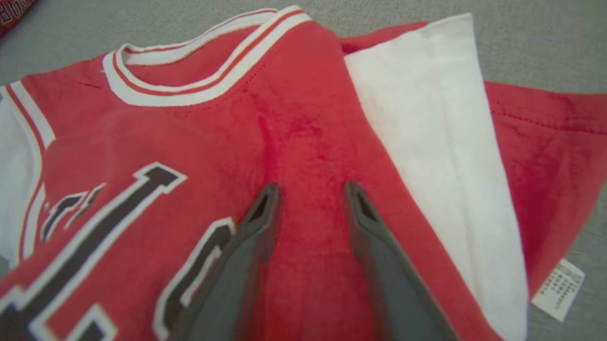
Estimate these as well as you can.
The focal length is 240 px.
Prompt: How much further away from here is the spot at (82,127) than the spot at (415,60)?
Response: The spot at (82,127) is farther by 53 millimetres.

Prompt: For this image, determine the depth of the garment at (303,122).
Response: 121 millimetres, roughly.

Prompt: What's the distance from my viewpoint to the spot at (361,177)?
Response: Somewhere near 110 millimetres.

